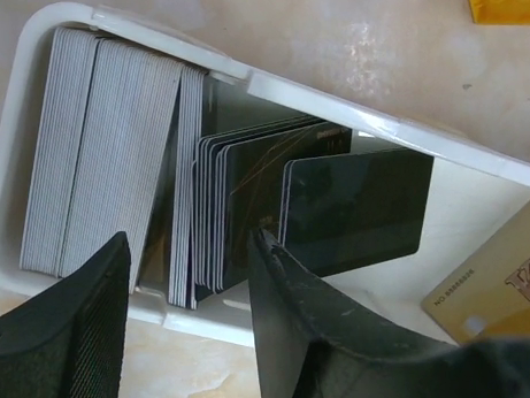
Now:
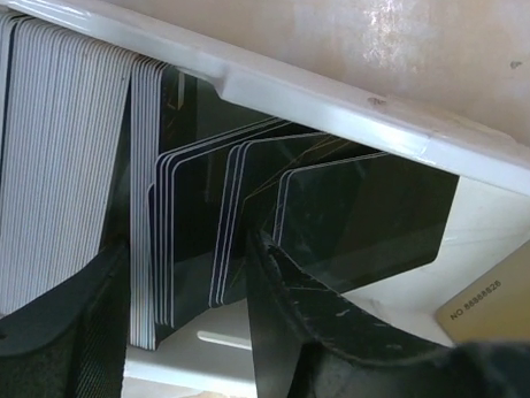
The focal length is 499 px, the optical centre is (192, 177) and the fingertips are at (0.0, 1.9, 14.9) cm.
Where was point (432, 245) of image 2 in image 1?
[414, 236]
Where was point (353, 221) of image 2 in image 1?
[347, 205]
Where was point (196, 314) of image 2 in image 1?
[233, 283]
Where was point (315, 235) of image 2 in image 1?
[314, 217]
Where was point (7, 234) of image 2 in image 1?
[79, 204]
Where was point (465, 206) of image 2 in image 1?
[438, 204]
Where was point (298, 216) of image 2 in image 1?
[303, 197]
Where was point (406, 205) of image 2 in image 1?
[389, 198]
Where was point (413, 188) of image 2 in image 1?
[394, 183]
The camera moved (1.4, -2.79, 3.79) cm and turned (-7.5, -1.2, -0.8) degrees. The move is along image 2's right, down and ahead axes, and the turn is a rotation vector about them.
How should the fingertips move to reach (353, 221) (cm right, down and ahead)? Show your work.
In image 1: (347, 205)
Lens distortion: small
Corrected for the turn = (347, 205) rotated by (7.5, 1.2, 0.8) degrees = (359, 142)
Disparity in y = 142 - 221 = -79 px
Pixels from centre = 142 - 177 = -35 px
Depth = (focal length × move down - pixels from centre × move ahead) / disparity = (499 × (-2.79) - (-35) × 3.79) / (-79) = (-1392.21 - (-132.65)) / (-79) = -1259.56 / (-79) = 15.9 cm
Right of the camera = (x - centre x) × depth / focal length = (353 - 192) × 15.9 / 499 = 5.1 cm
Down from the camera = (y - centre y) × depth / focal length = (221 - 177) × 15.9 / 499 = 1.4 cm
From the fingertips = (right, down, depth) - fingertips = (5.1, 1.4, 15.9) - (0.0, 1.9, 14.9) = (5.1, -0.5, 1.0) cm
Between the fingers? no
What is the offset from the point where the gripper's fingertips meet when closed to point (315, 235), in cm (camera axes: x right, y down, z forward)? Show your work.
In image 1: (314, 217)
Lens distortion: small
Corrected for the turn = (314, 217) rotated by (7.5, 1.2, 0.8) degrees = (325, 153)
Disparity in y = 153 - 235 = -82 px
Pixels from centre = 153 - 177 = -24 px
Depth = (focal length × move down - pixels from centre × move ahead) / disparity = (499 × (-2.79) - (-24) × 3.79) / (-82) = (-1392.21 - (-90.96)) / (-82) = -1301.25 / (-82) = 15.9 cm
Right of the camera = (x - centre x) × depth / focal length = (315 - 192) × 15.9 / 499 = 3.9 cm
Down from the camera = (y - centre y) × depth / focal length = (235 - 177) × 15.9 / 499 = 1.8 cm
From the fingertips = (right, down, depth) - fingertips = (3.9, 1.8, 15.9) - (0.0, 1.9, 14.9) = (3.9, -0.1, 1.0) cm
Between the fingers? maybe
